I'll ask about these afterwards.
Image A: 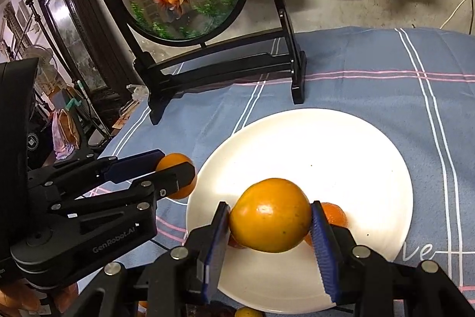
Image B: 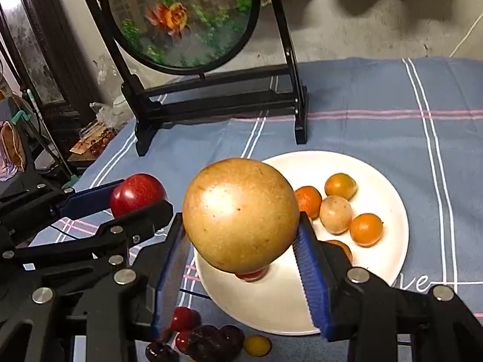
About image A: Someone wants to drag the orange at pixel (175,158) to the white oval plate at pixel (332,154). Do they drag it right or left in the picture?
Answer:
right
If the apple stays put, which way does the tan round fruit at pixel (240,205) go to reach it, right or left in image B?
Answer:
left
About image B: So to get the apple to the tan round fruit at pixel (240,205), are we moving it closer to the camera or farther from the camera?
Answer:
closer
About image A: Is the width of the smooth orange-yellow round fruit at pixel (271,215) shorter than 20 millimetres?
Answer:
no
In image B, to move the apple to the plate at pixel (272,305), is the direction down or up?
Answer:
down
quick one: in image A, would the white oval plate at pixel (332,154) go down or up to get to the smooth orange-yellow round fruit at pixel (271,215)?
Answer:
down
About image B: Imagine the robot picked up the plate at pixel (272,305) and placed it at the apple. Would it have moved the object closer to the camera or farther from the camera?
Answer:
closer
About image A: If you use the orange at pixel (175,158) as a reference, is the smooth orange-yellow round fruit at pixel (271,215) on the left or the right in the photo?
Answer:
right
